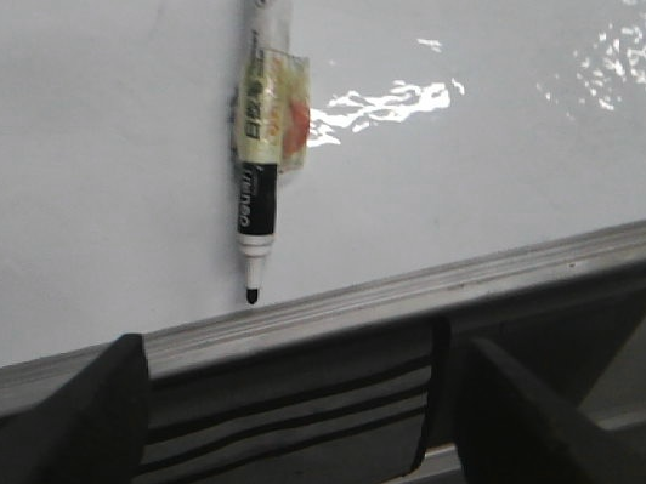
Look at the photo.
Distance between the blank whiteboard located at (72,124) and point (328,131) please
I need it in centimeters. Around 10.0 centimetres, point to point.
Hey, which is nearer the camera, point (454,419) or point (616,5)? That's point (454,419).
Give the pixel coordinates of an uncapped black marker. (262,124)
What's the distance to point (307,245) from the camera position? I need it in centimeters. About 25.3 centimetres.
